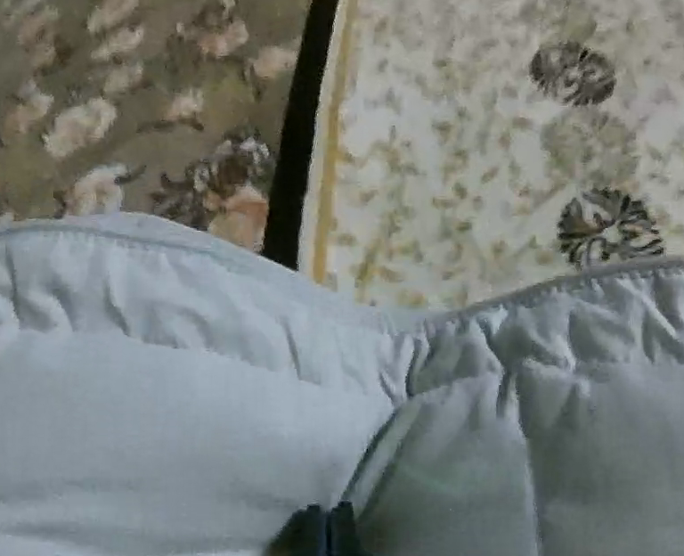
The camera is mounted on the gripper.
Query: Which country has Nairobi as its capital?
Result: Kenya
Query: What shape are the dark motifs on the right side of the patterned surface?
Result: They are roughly round, like rosettes.
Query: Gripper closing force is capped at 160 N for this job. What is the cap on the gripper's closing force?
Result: 160 N
Query: Guess how far the surface at (518, 240) is from the lens.
Result: The depth is 0.214 meters.
Query: am i right that the surface at (121, 159) is further from camera than the surface at (265, 334)
(yes/no)
Result: yes
Query: Compute the depth of the surface at (194, 12) in camera coordinates.
Result: The depth is 0.316 meters.
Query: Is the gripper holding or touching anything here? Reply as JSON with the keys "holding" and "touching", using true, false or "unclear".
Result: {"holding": "unclear", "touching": "unclear"}
Query: Is the gap between the camera and the cream floral rug seen at (504, 104) smaller than 0.56 meters? (yes/no)
Result: yes
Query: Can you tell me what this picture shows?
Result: A pale fabric item with a gathered, stitched edge lies in front of floral-patterned surfaces, with dark gripper tips at the bottom of the view.
